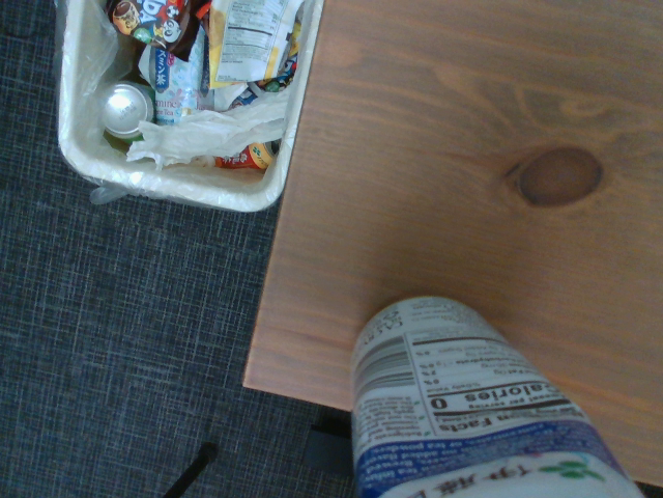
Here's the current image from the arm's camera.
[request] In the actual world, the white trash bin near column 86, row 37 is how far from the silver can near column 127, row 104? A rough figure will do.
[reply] 3 inches
